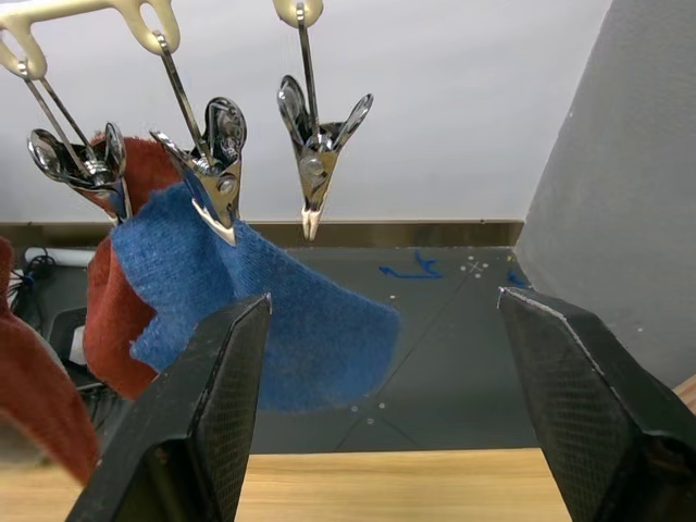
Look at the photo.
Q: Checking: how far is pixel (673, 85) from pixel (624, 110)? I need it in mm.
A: 96
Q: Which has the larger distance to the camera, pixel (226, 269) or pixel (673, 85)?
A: pixel (673, 85)
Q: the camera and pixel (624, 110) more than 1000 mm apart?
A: Nope
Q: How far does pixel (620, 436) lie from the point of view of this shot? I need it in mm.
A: 62
